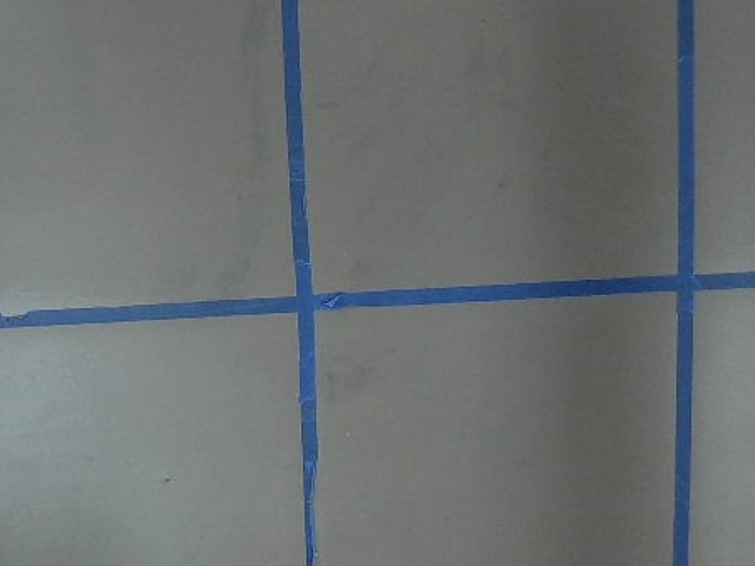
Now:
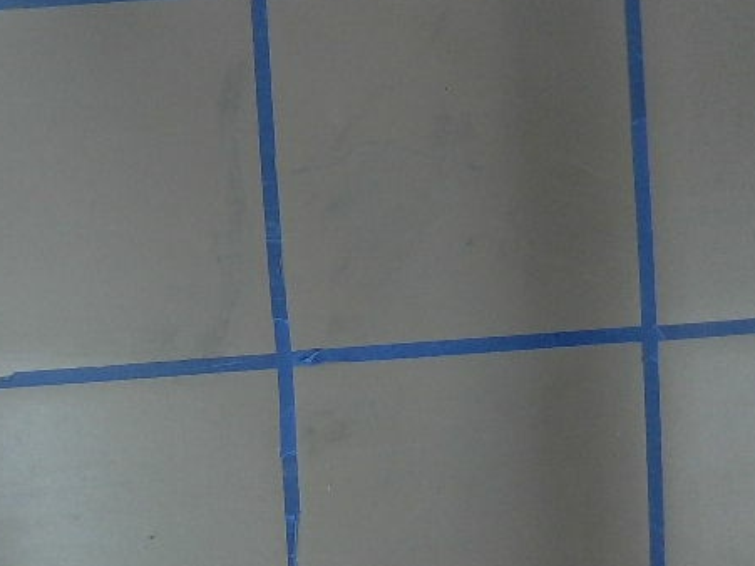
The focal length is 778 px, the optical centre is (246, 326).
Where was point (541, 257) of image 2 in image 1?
[576, 200]
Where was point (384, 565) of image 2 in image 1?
[401, 513]
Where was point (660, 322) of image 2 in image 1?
[697, 271]
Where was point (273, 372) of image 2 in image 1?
[293, 316]
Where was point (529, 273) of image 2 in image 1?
[563, 218]
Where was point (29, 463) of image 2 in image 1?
[43, 403]
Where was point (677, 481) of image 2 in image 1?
[706, 436]
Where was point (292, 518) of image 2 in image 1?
[309, 464]
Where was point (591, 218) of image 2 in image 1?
[630, 161]
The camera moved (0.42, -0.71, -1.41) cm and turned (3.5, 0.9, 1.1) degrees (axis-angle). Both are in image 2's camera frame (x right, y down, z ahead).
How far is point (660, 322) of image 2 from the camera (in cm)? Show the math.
In image 1: (697, 271)
Lens distortion: small
Corrected for the turn = (697, 271) rotated by (-3.5, -0.9, -1.1) degrees = (679, 310)
Shift in x = 679 - 660 = 19 px
Pixels from centre = 679 - 246 = 433 px
Depth = (focal length * move right - pixels from centre * move ahead) / shift = (778 * 0.42 - 433 * (-1.41)) / 19 = (326.76 - (-610.53)) / 19 = 937.29 / 19 = 49.3 cm
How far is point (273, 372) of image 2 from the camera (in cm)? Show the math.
In image 1: (293, 316)
Lens distortion: small
Corrected for the turn = (293, 316) rotated by (-3.5, -0.9, -1.1) degrees = (281, 363)
Shift in y = 363 - 372 = -9 px, too small to triangulate
Depth by eye ~ 49.9 cm
